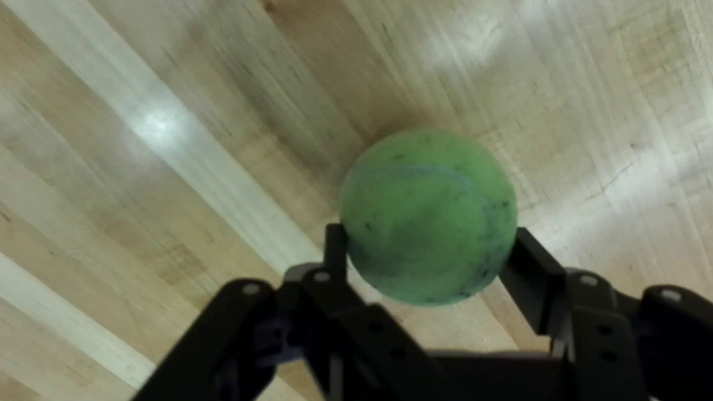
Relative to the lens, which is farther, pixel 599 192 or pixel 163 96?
pixel 599 192

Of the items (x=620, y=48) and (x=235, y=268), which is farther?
(x=235, y=268)

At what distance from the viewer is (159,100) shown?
184 millimetres

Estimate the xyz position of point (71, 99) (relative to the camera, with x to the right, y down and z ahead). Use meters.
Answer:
(-0.120, -0.043, 0.182)

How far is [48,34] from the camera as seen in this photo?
0.17 m

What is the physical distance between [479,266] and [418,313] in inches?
4.23

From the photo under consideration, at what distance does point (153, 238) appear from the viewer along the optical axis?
21.6cm

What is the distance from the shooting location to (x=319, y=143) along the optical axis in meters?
0.20

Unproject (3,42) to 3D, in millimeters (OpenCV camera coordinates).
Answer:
(-139, -62, 171)

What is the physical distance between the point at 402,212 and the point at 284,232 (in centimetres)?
8.9

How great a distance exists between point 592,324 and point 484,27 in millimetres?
127

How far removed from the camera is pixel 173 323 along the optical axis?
0.794ft

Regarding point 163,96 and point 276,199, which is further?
point 276,199

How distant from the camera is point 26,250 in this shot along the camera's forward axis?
0.22 metres

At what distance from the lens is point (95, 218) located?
20.9 centimetres

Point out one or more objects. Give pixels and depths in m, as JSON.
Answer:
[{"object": "wooden tabletop", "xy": [88, 240], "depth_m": 0.215}]

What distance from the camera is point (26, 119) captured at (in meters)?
0.19

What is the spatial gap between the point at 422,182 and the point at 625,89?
11.4 cm
